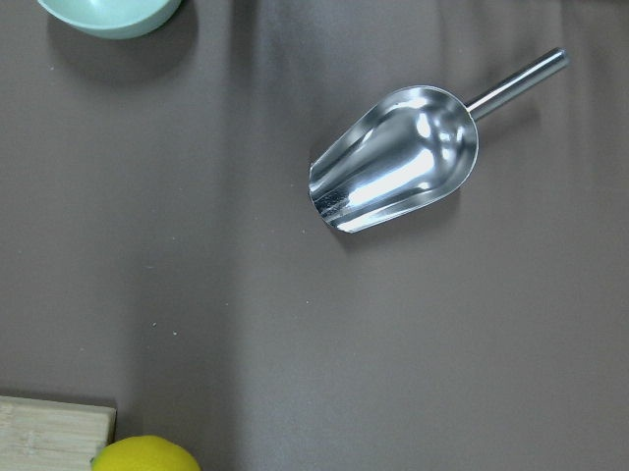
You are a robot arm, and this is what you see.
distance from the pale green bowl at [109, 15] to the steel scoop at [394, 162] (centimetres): 28.3
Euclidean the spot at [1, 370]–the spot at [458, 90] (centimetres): 46.9
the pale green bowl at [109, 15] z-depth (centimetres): 40.0
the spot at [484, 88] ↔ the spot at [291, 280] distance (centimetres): 24.9
